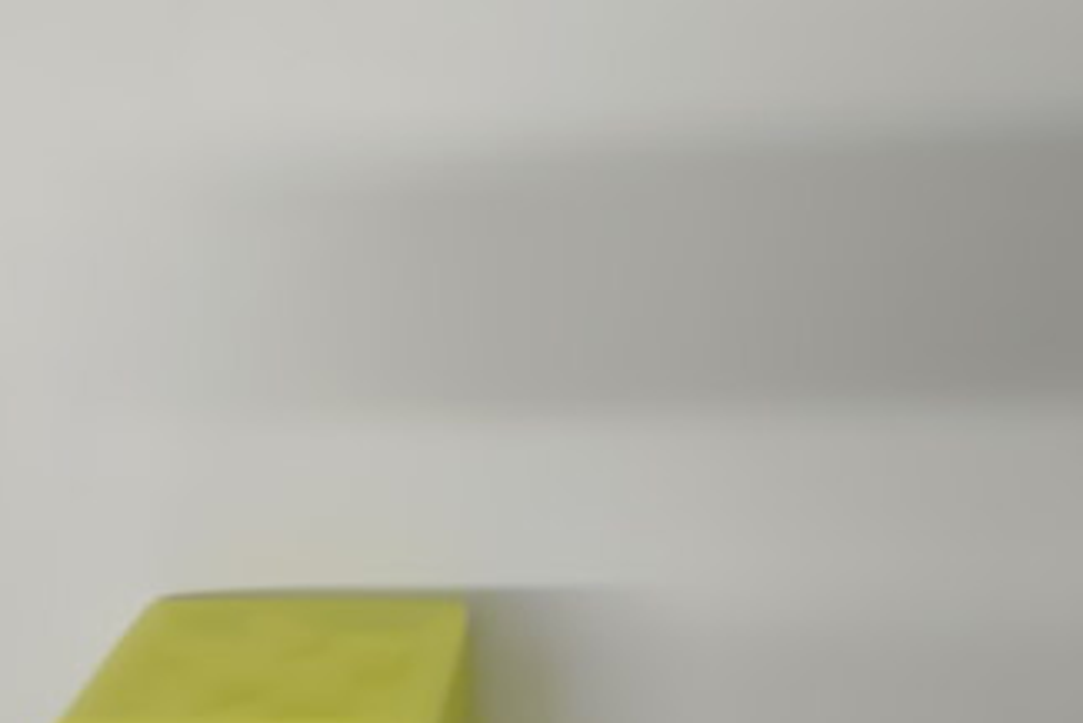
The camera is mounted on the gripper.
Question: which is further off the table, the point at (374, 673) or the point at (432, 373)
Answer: the point at (374, 673)

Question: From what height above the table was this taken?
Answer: roughly 27.4 cm

